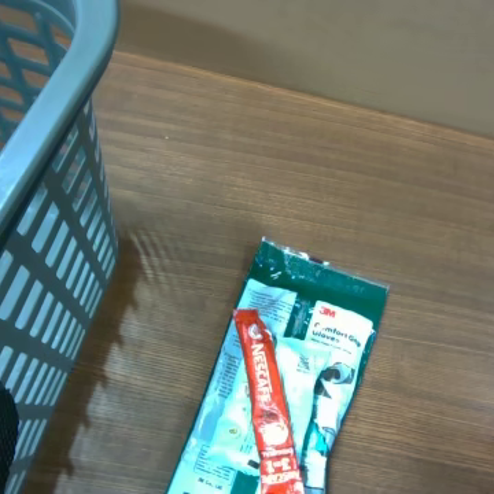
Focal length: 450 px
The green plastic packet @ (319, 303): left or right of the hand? right
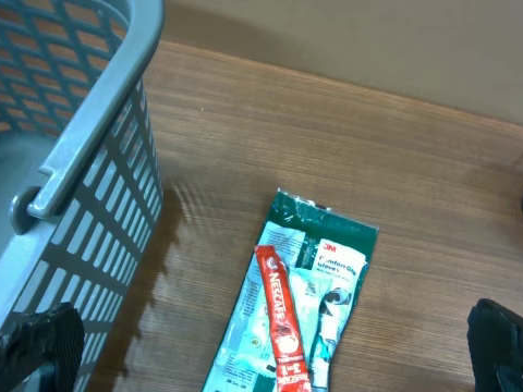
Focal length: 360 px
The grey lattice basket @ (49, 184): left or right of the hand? left
